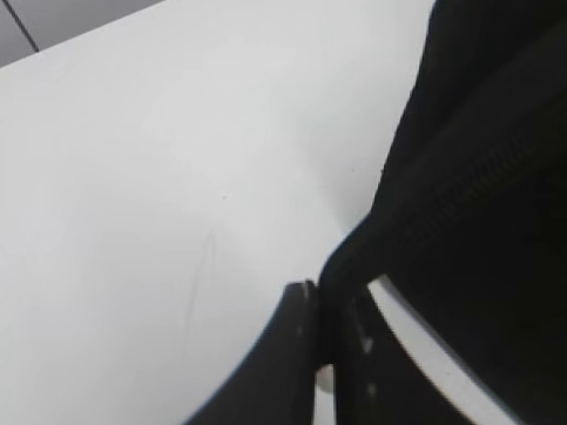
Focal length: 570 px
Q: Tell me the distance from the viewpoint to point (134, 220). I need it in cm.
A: about 29.0cm
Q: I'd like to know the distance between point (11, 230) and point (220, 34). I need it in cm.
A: about 16.9cm
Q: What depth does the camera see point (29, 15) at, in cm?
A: about 46.4cm
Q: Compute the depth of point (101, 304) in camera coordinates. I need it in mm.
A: about 267mm
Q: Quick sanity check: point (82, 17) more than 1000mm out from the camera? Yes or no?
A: no
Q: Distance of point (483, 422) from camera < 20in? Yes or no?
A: yes
